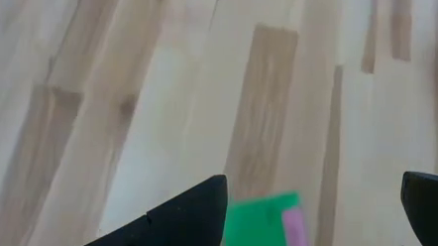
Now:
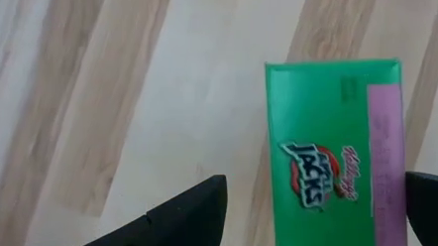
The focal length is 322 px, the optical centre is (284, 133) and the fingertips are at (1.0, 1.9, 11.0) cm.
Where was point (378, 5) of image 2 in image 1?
[285, 135]
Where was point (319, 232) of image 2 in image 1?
out of view
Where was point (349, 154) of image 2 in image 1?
out of view
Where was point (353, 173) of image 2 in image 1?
out of view
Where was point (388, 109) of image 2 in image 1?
[296, 223]
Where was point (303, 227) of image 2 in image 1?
out of view
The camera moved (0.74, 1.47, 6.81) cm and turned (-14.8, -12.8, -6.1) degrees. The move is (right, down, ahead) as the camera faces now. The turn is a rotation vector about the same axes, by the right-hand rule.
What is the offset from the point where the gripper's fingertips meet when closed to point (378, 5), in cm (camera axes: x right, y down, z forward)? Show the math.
In image 1: (285, 135)
Lens distortion: small
With the camera's turn undone = (285, 135) rotated by (14.8, 12.8, 6.1) degrees = (364, 53)
Shift in y = 53 - 5 = 48 px
Pixels from centre = 53 - 133 = -80 px
Depth = (focal length × move down - pixels from centre × move ahead) / shift = (322 × 1.47 - (-80) × 6.81) / 48 = (473.34 - (-544.8)) / 48 = 1018.14 / 48 = 21.2 cm
Right of the camera = (x - centre x) × depth / focal length = (378 - 284) × 21.2 / 322 = 6.2 cm
Down from the camera = (y - centre y) × depth / focal length = (5 - 133) × 21.2 / 322 = -8.4 cm
Offset = (right, down, depth) - fingertips = (6.2, -8.4, 21.2) - (1.0, 1.9, 11.0) = (5.2, -10.3, 10.2) cm
If I closed now, would that point be between the fingertips? no
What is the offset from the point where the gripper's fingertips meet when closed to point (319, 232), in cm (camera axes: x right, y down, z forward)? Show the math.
In image 1: out of view, so can't triangulate
Estimated depth ≈ 9.6 cm
Right of the camera = (x - centre x) × depth / focal length = (319 - 284) × 9.6 / 322 = 1.0 cm
Down from the camera = (y - centre y) × depth / focal length = (232 - 133) × 9.6 / 322 = 3.0 cm
Offset = (right, down, depth) - fingertips = (1.0, 3.0, 9.6) - (1.0, 1.9, 11.0) = (0.0, 1.1, -1.4) cm
If I closed now, would that point be between the fingertips? yes
